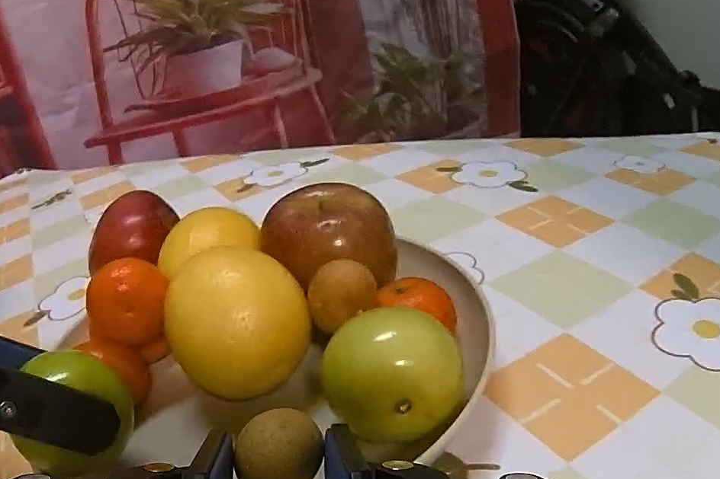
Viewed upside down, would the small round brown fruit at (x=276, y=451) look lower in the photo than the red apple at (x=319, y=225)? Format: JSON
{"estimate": "no"}
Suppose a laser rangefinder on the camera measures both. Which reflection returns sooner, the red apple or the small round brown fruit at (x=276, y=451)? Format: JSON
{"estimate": "the small round brown fruit"}
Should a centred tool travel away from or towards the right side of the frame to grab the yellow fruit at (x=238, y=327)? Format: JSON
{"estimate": "away from"}
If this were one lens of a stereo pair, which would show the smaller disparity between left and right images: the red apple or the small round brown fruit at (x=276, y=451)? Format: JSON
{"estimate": "the red apple"}
